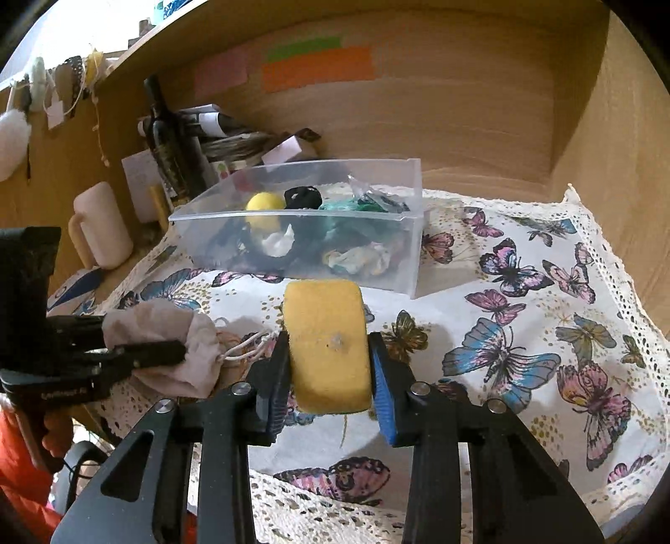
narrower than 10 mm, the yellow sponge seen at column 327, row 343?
No.

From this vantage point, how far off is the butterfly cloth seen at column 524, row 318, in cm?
About 15.3 cm.

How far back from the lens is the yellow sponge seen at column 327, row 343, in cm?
About 10.2 cm.

